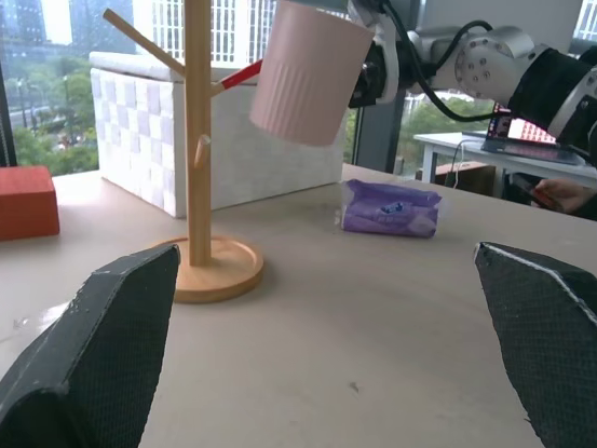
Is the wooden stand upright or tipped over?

Upright.

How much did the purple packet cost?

The photo doesn't show a price, so I can't tell what the purple packet cost.

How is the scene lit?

It looks lit by daylight coming through the large windows.

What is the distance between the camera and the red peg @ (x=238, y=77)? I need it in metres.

Approximately 0.36m.

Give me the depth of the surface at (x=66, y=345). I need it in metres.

It's about 0.06m away.

